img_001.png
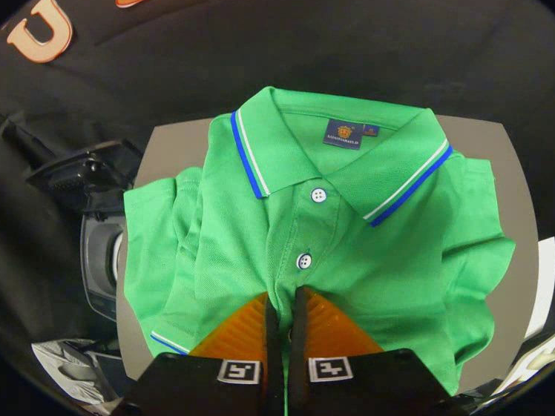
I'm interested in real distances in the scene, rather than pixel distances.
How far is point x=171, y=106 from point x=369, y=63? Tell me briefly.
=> 24.0 inches
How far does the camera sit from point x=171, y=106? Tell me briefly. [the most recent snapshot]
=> Approximately 25.6 inches.
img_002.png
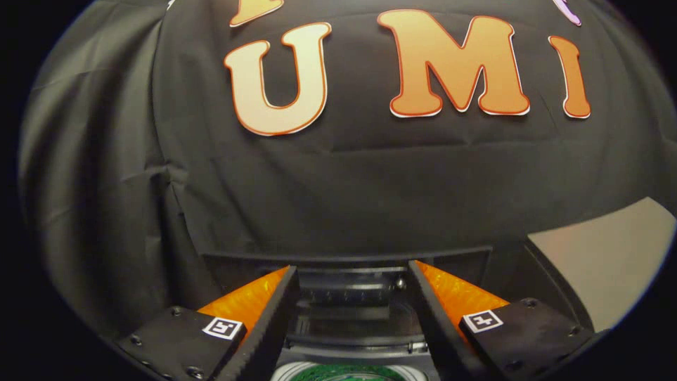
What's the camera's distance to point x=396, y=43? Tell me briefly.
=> 16.4 inches or so.
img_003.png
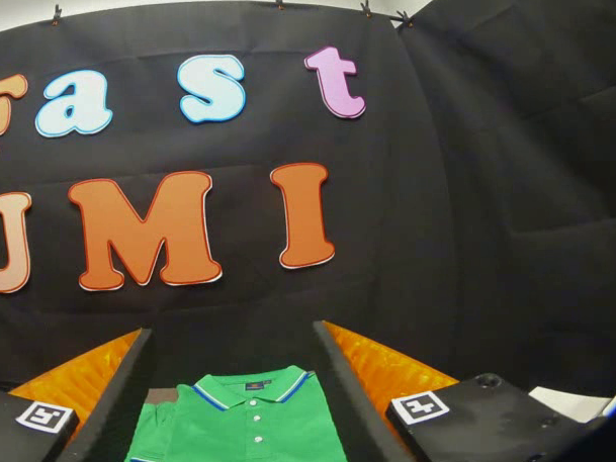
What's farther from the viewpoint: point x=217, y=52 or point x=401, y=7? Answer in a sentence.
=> Point x=401, y=7 is deeper.
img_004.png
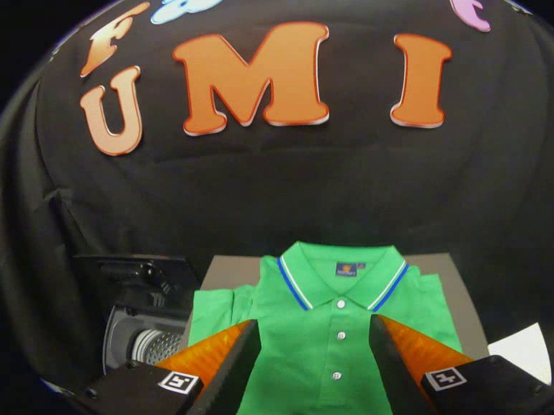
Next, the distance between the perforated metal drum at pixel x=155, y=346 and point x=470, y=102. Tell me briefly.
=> Approximately 49.6 inches.
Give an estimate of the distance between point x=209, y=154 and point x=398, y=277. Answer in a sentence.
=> I get 24.1 inches.
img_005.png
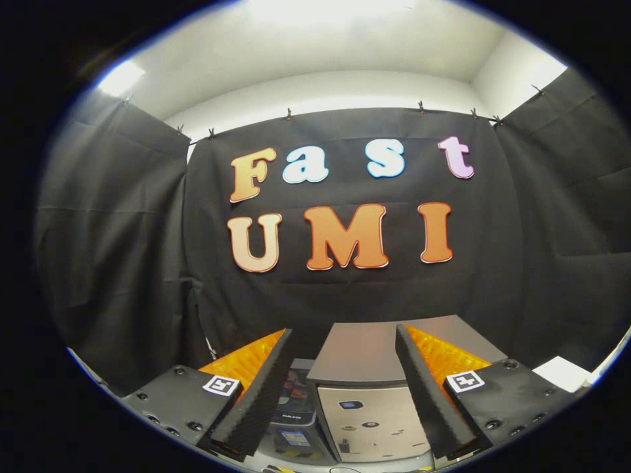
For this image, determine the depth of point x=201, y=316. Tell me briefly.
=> 40.5 inches.
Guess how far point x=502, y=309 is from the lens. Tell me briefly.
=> About 28.7 inches from the camera.
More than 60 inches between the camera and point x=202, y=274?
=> no
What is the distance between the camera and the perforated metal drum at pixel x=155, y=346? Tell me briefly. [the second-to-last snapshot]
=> Maybe 20.0 inches.
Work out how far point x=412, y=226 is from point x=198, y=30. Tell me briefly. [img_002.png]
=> Estimated: 40.1 inches.
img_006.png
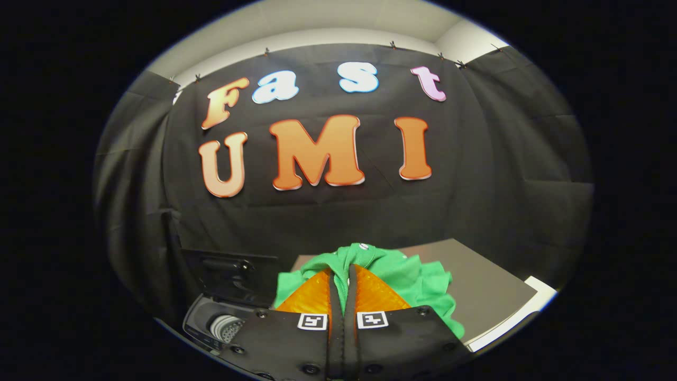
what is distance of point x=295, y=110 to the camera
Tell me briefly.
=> 25.8 inches.
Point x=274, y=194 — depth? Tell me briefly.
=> Roughly 27.2 inches.
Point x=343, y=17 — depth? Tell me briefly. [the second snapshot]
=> 16.3 inches or so.
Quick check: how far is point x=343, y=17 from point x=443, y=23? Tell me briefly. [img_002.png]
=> roughly 10.4 inches
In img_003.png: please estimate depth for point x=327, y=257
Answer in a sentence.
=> The depth is 37.4 inches.
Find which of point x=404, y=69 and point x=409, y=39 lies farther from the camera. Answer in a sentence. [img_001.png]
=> It's point x=404, y=69.
